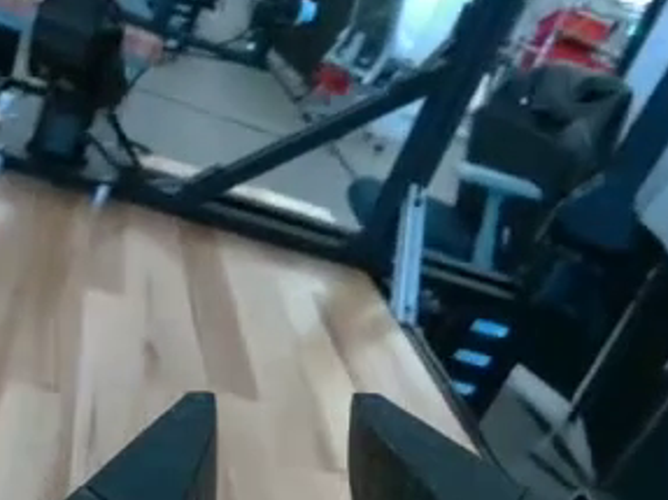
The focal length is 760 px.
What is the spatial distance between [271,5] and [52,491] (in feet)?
5.880

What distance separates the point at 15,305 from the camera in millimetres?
510

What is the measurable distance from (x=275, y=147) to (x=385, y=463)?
28.19 inches

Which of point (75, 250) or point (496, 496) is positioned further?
point (75, 250)

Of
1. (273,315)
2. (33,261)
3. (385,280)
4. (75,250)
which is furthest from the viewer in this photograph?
(385,280)

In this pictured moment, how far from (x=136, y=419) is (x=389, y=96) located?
0.493 metres

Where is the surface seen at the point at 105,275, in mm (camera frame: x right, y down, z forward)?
(-190, 21, 608)

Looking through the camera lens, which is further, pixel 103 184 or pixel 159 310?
pixel 103 184

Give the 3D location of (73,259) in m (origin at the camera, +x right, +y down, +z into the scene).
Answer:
(-0.219, 0.007, 0.610)

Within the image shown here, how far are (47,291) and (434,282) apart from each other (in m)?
0.498

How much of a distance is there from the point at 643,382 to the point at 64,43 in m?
2.438

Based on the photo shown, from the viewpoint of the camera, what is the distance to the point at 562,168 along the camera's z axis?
2297 millimetres

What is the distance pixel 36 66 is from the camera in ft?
2.277

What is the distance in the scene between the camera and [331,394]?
590mm

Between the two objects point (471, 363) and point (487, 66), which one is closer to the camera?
point (487, 66)

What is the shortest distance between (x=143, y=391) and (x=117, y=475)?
1.416ft

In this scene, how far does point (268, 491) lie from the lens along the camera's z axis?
0.449 m

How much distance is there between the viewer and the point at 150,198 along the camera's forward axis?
776 millimetres

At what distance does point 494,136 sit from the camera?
2502 millimetres

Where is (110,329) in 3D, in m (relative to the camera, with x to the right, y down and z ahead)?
(-0.165, 0.058, 0.537)

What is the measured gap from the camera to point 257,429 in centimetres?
50.3

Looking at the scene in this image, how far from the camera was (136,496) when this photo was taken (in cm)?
6.8

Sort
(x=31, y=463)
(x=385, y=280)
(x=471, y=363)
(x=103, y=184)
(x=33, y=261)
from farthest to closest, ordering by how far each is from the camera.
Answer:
(x=471, y=363) → (x=385, y=280) → (x=103, y=184) → (x=33, y=261) → (x=31, y=463)
